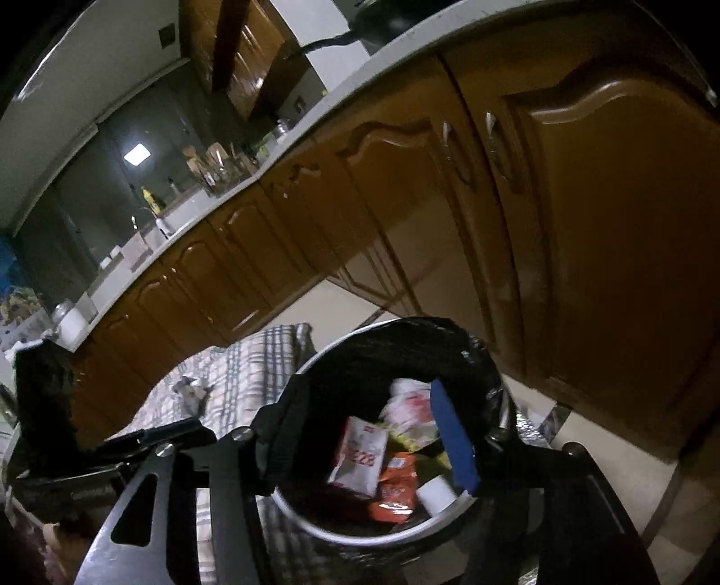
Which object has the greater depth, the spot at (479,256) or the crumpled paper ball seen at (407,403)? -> the spot at (479,256)
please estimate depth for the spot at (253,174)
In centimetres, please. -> around 165.1 cm
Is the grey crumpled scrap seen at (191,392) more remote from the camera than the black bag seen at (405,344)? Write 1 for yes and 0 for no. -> 1
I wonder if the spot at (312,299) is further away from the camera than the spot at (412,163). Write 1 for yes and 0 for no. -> 1
